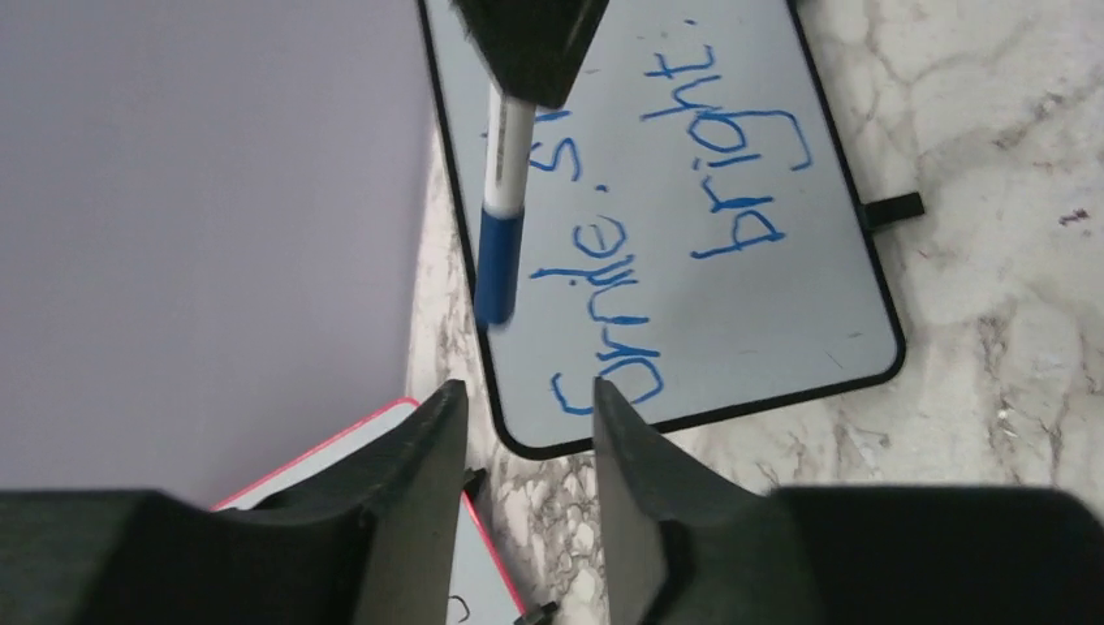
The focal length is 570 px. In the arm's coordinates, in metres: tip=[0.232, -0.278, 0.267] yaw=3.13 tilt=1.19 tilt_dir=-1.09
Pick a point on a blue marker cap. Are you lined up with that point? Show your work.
Blue marker cap: at (500, 231)
Spot straight below the gripper: (842, 379)
Offset right in the image ≈ 0.003 m
Offset up in the image ≈ 0.041 m
Image right, in the arm's axes = (cos(yaw), sin(yaw)) = (cos(3.13), sin(3.13)) = (-1.000, 0.012)
Image up, in the arm's axes = (-sin(yaw), cos(yaw)) = (-0.012, -1.000)
Move = offset right · image right + offset up · image up = 0.003 · (-1.000, 0.012) + 0.041 · (-0.012, -1.000) = (-0.003, -0.041) m
Target = tip + move = (0.232, -0.278) + (-0.003, -0.041) = (0.229, -0.319) m
Length of the move = √((-0.003)² + (-0.041)²) = 0.041 m
Lined up (within 0.02 m)? 0.041 ≥ 0.02, so no
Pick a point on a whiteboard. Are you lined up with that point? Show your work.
Whiteboard: at (703, 296)
Spot straight below the gripper: (842, 379)
Offset right in the image ≈ -0.043 m
Offset up in the image ≈ 0.041 m
Image right, in the arm's axes = (cos(yaw), sin(yaw)) = (cos(3.13), sin(3.13)) = (-1.000, 0.012)
Image up, in the arm's axes = (-sin(yaw), cos(yaw)) = (-0.012, -1.000)
Move = offset right · image right + offset up · image up = -0.043 · (-1.000, 0.012) + 0.041 · (-0.012, -1.000) = (0.043, -0.042) m
Target = tip + move = (0.232, -0.278) + (0.043, -0.042) = (0.275, -0.320) m
Length of the move = √(0.043² + (-0.042)²) = 0.060 m
Lined up (within 0.02 m)? 0.060 ≥ 0.02, so no
